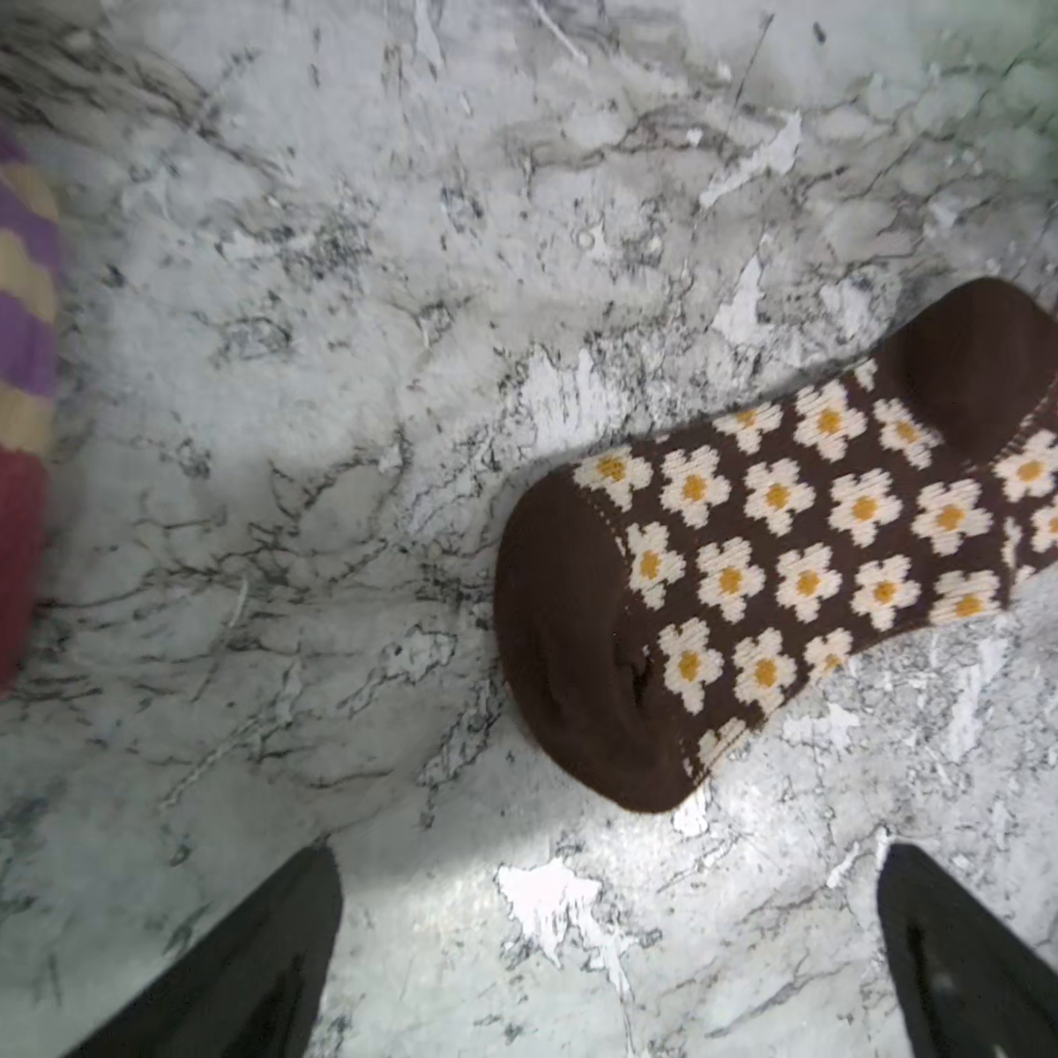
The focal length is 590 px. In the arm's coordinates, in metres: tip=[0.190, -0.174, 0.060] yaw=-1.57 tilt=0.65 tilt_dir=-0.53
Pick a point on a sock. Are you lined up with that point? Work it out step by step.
Sock: at (718, 556)
Going straight down, the gripper lands at: (524, 779)
Offset right in the image ~ 0.051 m
Offset up in the image ~ 0.051 m
Image right, in the arm's axes = (cos(yaw), sin(yaw)) = (cos(-1.57), sin(-1.57)) = (0.001, -1.000)
Image up, in the arm's axes = (-sin(yaw), cos(yaw)) = (1.000, 0.001)
Move = offset right * image right + offset up * image up = 0.051 * (0.001, -1.000) + 0.051 * (1.000, 0.001) = (0.051, -0.051) m
New position = tip + move = (0.190, -0.174) + (0.051, -0.051) = (0.241, -0.225) m
Length of the move = sqrt(0.051**2 + (-0.051)**2) = 0.072 m
Lined up (within 0.02 m)? 0.072 >= 0.02, so no
